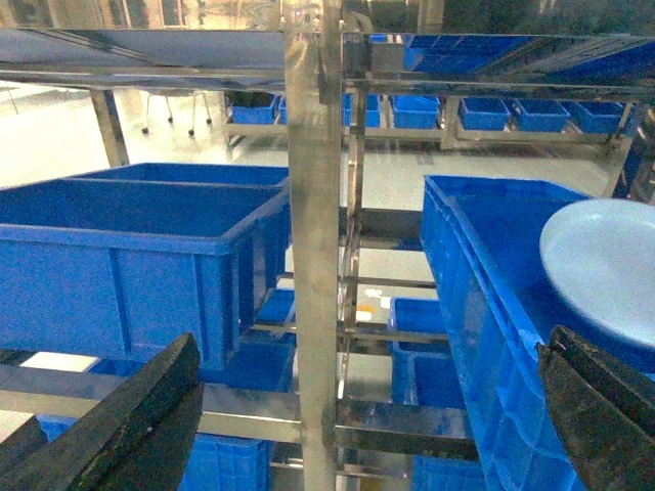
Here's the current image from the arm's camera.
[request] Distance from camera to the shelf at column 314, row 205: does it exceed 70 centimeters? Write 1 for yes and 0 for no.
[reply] 0
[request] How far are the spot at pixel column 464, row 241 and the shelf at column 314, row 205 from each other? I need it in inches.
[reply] 11.8 inches
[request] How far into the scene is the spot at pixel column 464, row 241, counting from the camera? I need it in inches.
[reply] 21.6 inches
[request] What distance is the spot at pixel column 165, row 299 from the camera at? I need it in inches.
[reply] 18.6 inches
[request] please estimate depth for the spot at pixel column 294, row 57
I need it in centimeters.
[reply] 26.1 centimeters
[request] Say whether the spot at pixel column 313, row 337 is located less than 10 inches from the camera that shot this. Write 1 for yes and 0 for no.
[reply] 0
